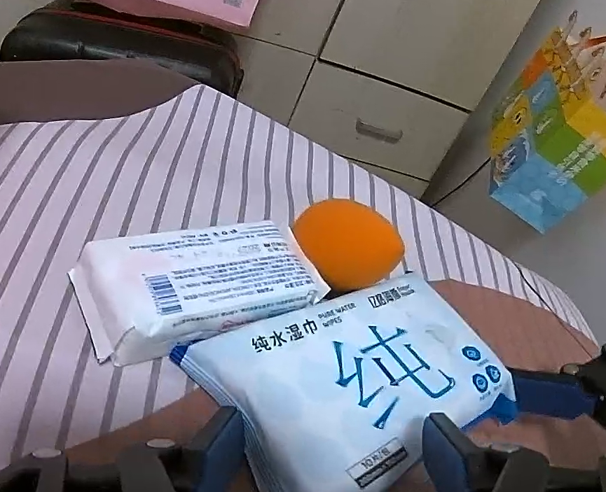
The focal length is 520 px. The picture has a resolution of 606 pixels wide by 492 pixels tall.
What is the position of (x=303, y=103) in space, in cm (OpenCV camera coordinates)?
(0.0, -27.2, 97.0)

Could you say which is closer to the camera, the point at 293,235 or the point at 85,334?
the point at 85,334

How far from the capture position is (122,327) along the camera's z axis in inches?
6.00

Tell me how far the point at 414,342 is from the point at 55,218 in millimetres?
150

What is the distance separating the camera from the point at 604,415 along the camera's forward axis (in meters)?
0.17

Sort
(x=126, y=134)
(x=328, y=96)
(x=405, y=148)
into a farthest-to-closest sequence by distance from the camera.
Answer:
1. (x=405, y=148)
2. (x=328, y=96)
3. (x=126, y=134)

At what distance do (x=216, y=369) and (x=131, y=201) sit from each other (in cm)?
9.7

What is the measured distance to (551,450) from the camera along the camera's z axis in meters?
0.20

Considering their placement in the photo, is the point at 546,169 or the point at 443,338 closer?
the point at 443,338

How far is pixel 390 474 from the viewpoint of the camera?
14.5 cm

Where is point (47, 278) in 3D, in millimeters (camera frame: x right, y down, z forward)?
(-93, 10, 175)

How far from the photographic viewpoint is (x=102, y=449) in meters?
0.14

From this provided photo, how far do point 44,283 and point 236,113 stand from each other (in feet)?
0.60

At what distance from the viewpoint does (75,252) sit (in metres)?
0.19

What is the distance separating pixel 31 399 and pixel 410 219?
0.720 feet

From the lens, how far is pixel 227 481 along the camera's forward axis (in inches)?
4.79

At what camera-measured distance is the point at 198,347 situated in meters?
0.17

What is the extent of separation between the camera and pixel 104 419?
0.476 ft

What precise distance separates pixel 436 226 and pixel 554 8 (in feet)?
2.66

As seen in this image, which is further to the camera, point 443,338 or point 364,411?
point 443,338

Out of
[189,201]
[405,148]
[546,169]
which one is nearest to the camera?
[189,201]

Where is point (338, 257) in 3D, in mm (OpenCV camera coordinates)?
(13, 4, 202)

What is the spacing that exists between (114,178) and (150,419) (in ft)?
0.40
